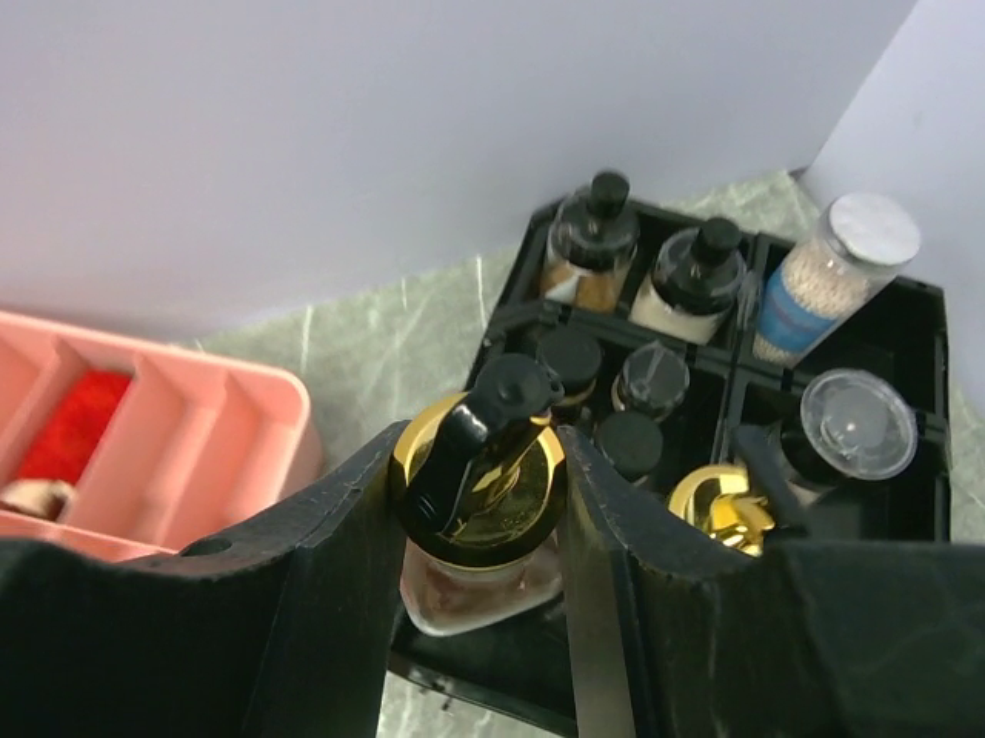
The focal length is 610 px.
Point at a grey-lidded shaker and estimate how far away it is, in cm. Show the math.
Pixel: (845, 262)
Endpoints: (794, 247), (856, 309)
Apparent size = √((856 − 794)² + (309 − 247)²) = 88 px
Real size ≈ 5.7 cm
Depth = focal length × real size / apparent size = 610 × 5.7 / 88 = 39.5 cm
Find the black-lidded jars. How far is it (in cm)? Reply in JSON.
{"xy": [593, 231], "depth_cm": 40.8}
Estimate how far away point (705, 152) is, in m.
0.534
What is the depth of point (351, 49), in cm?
34.8
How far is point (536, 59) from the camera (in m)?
0.394
